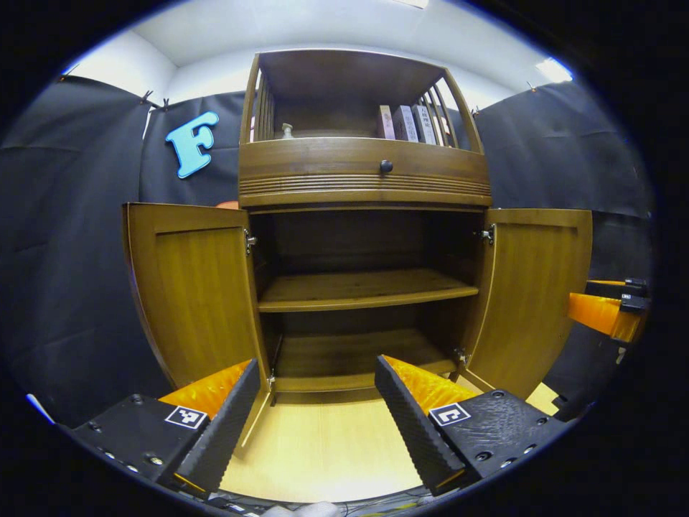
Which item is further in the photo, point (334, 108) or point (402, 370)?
point (334, 108)

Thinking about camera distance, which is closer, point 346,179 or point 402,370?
point 402,370

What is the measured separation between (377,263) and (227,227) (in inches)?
21.61

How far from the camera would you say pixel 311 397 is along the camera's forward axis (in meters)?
0.539

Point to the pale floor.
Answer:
(324, 445)

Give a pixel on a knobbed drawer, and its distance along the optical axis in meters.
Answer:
[386, 166], 0.389 meters

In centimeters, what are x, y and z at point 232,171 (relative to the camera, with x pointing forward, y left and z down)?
(75.7, 42.7, -39.0)

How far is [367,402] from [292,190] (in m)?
0.633

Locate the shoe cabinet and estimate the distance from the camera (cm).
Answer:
(364, 187), 40.3 cm

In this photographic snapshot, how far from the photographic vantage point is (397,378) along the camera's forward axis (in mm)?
113

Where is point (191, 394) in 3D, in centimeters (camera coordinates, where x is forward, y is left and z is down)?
(8.0, 7.7, 8.2)

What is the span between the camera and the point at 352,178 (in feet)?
1.305

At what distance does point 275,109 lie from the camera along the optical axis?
639 mm

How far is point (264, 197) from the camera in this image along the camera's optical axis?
37.8 centimetres

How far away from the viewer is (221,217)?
0.309 m

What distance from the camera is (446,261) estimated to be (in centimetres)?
67.0

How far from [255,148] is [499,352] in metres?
0.708

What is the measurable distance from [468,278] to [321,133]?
0.703m

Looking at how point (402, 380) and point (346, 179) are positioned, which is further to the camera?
point (346, 179)

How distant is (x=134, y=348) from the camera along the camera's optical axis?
1.730ft
